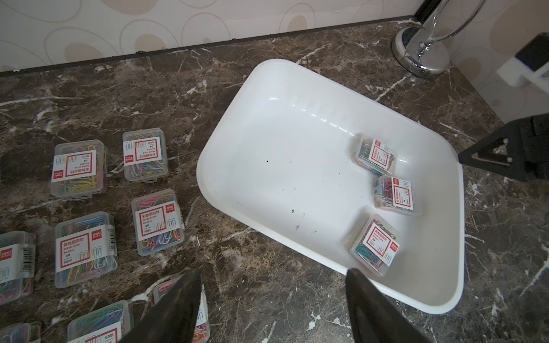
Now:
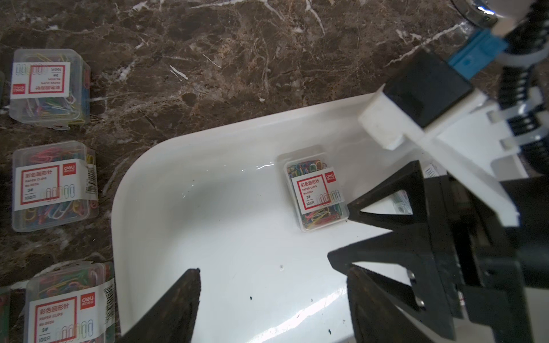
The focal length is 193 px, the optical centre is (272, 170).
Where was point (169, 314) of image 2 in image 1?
on the gripper
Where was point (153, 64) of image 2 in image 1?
[206, 129]
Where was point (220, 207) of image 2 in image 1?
[268, 223]
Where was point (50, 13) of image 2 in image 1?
[132, 103]
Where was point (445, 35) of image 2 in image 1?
[398, 84]
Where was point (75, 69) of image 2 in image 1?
[161, 141]
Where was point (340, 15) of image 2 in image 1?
hidden
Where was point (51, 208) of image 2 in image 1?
[160, 237]
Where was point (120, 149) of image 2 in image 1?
[193, 191]
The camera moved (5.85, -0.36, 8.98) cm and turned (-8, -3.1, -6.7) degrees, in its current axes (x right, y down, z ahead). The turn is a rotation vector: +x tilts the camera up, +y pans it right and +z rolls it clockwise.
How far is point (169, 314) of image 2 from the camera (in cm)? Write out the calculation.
Same point in image 1: it moves with the camera, so can't triangulate
Depth by eye ≈ 6.8 cm
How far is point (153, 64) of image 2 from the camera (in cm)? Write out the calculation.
Same point in image 1: (206, 129)
Lens distortion: small, but non-square pixels can throw off triangulation
Depth by eye ≈ 22.8 cm
